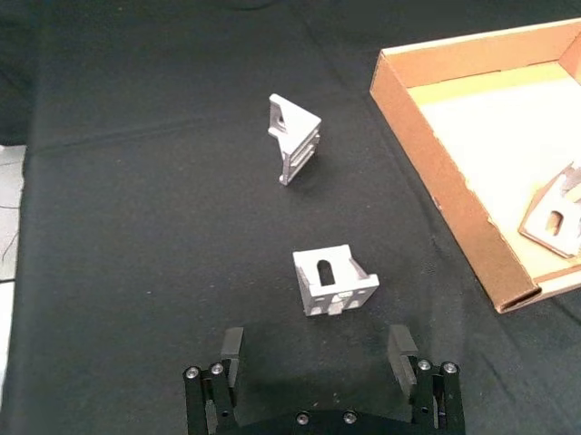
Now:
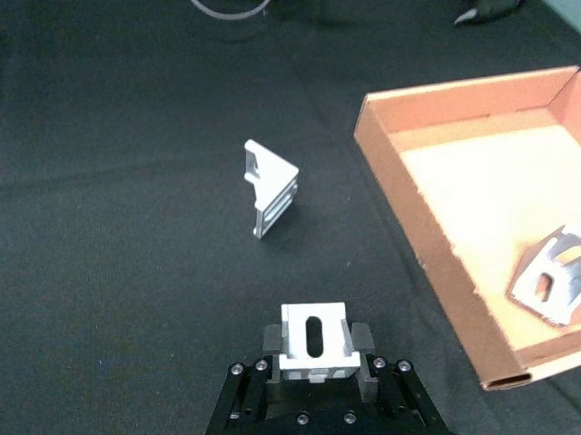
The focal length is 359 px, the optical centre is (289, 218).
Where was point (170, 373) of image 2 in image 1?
[211, 301]
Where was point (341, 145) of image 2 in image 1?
[358, 101]
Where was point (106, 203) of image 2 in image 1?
[143, 157]
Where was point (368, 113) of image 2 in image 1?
[383, 68]
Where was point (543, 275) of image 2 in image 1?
[553, 213]
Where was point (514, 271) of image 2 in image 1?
[526, 209]
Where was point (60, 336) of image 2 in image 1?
[112, 271]
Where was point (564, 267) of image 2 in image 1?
[573, 204]
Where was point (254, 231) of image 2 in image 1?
[280, 179]
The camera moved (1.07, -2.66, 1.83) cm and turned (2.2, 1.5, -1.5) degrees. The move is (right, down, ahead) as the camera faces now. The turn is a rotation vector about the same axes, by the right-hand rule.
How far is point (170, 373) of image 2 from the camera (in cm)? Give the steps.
Same point in image 1: (211, 301)
Lens distortion: small
Without the rotation = (211, 301) rotated by (-2.2, -1.5, 1.5) degrees = (198, 314)
Disparity in y = 314 - 373 = -59 px
Pixels from centre = 314 - 218 = 96 px
Depth = (focal length * move down - pixels from centre * move ahead) / disparity = (359 * (-2.66) - 96 * 1.83) / (-59) = (-954.94 - 175.68) / (-59) = -1130.62 / (-59) = 19.2 cm
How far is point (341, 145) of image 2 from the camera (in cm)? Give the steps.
Same point in image 1: (358, 101)
Lens distortion: small
Without the rotation = (358, 101) rotated by (-2.2, -1.5, 1.5) degrees = (350, 118)
Disparity in y = 118 - 145 = -27 px
Pixels from centre = 118 - 218 = -100 px
Depth = (focal length * move down - pixels from centre * move ahead) / disparity = (359 * (-2.66) - (-100) * 1.83) / (-27) = (-954.94 - (-183)) / (-27) = -771.94 / (-27) = 28.6 cm
